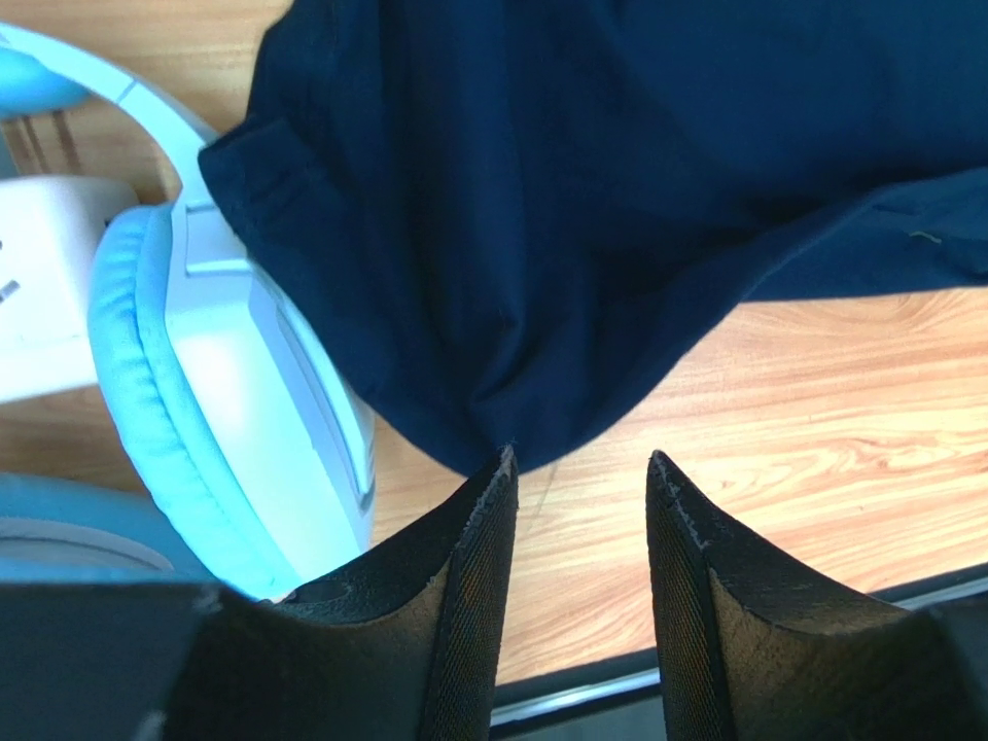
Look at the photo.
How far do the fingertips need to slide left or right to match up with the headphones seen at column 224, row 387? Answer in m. Left 0.088 metres.
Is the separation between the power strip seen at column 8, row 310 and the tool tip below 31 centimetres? Yep.
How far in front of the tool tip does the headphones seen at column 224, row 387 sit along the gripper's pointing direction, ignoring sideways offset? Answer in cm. 2.1 centimetres.
